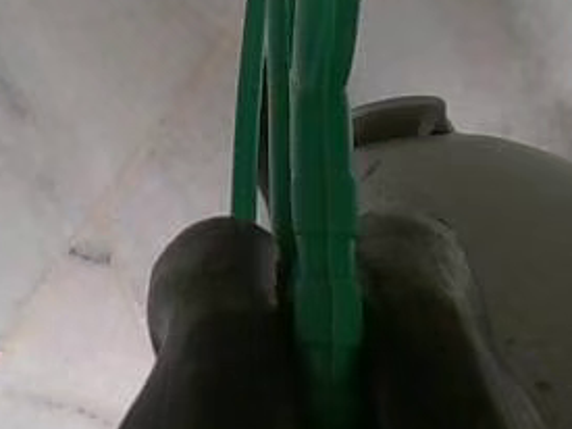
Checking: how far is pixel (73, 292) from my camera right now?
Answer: Close to 62.0 centimetres.
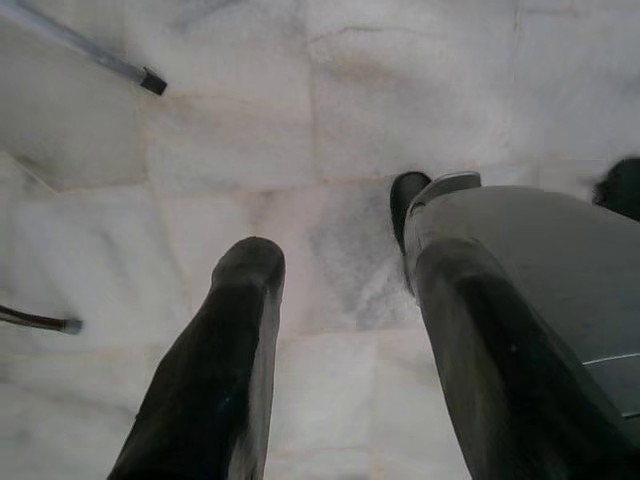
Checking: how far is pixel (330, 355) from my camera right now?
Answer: Close to 66.2 centimetres.
